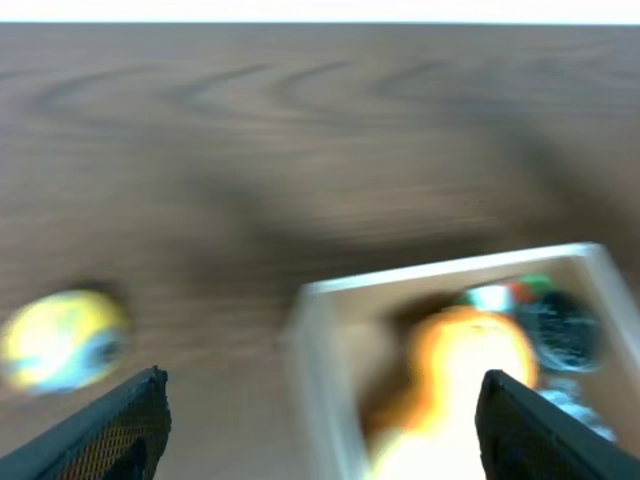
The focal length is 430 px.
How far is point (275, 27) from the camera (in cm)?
45.6
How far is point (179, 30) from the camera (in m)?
0.426
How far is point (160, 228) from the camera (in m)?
0.330
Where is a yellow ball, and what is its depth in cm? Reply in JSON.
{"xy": [63, 335], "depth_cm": 23.2}
